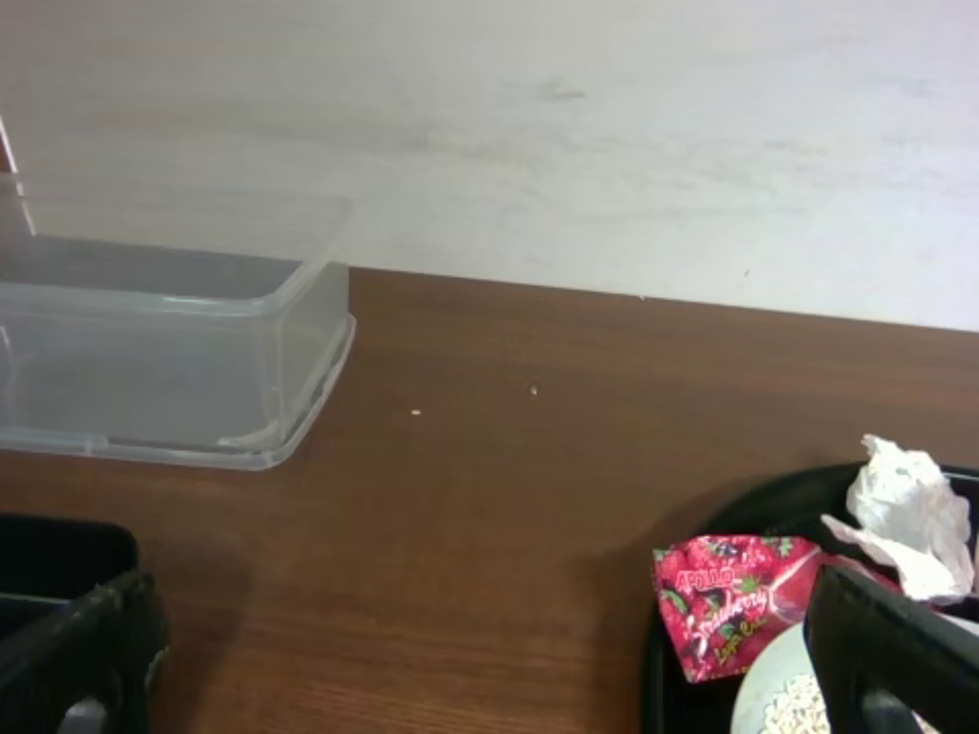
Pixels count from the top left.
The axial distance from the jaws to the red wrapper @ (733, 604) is 14.5 cm.
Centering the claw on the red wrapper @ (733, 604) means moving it 10.6 cm to the right and 14.8 cm down.
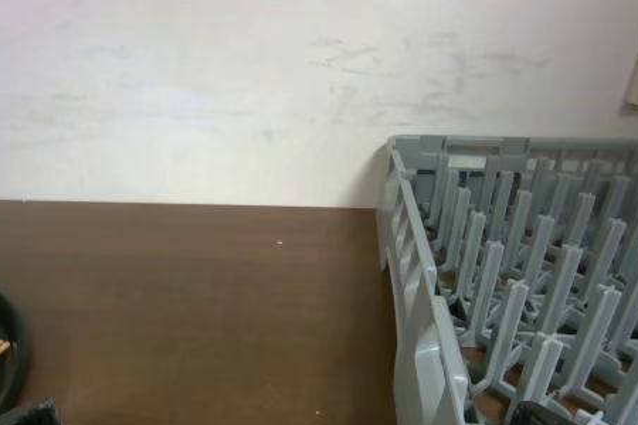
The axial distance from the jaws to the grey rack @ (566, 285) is 22.9 cm.
